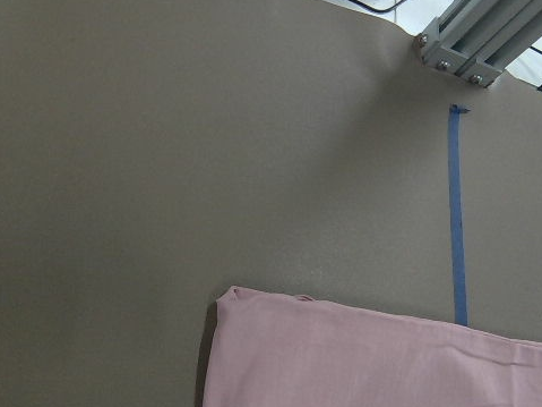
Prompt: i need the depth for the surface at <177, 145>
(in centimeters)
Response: Approximately 31.6 cm

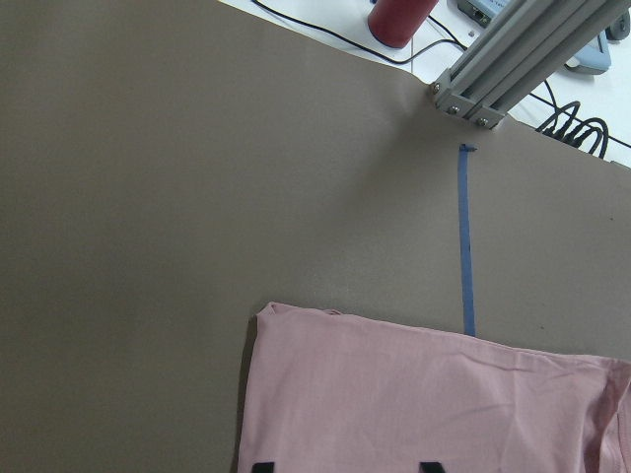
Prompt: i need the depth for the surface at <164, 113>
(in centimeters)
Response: Approximately 31.6 cm

